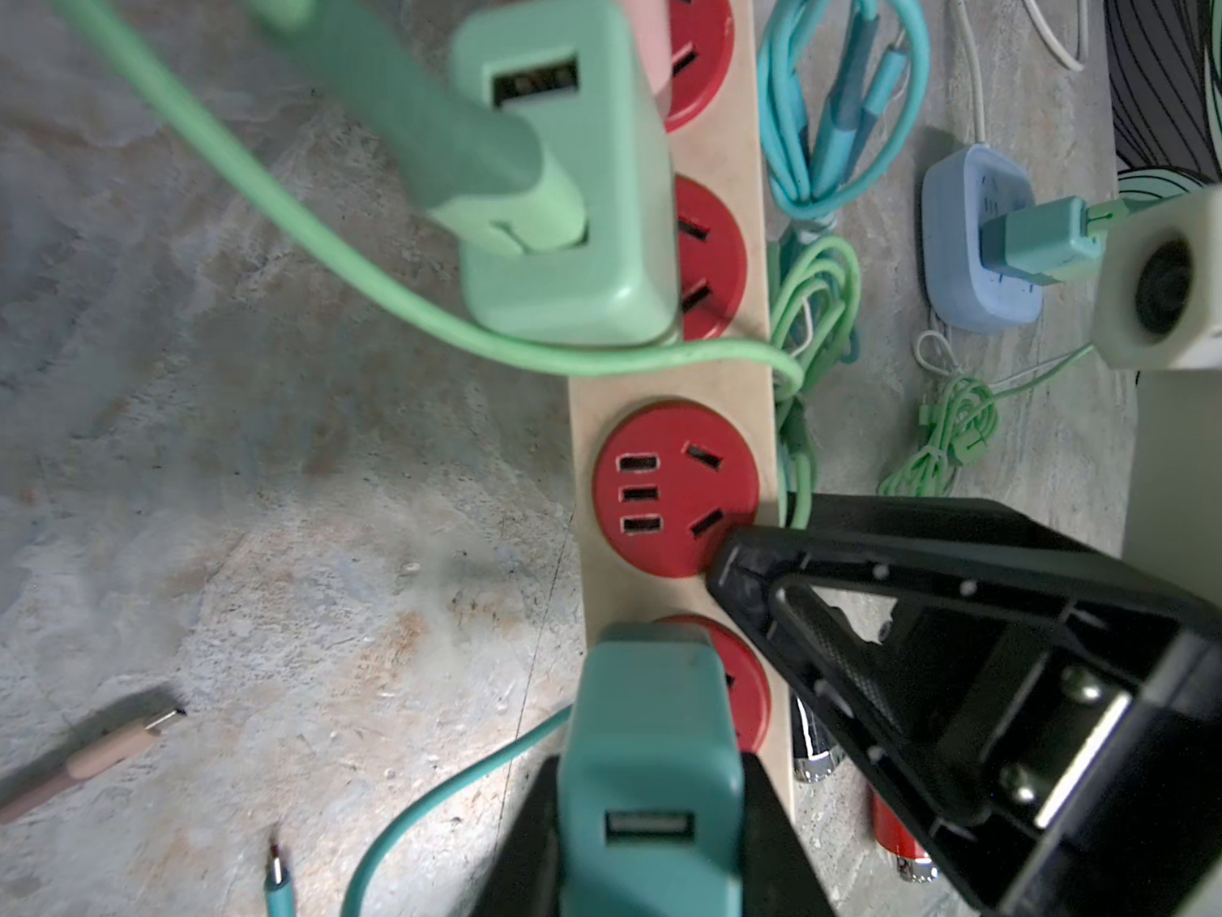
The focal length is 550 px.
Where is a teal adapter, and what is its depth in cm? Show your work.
Position in the image: (651, 774)
Edges: (557, 782), (744, 782)
Apparent span = 744 - 557 = 187 px
Real span ≈ 2.6 cm
Depth = focal length * real span / apparent span = 550 * 2.6 / 187 = 7.6 cm
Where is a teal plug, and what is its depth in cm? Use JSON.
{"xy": [1040, 244], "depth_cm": 29.5}
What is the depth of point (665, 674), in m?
0.095
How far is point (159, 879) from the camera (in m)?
0.149
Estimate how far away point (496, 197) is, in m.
0.065
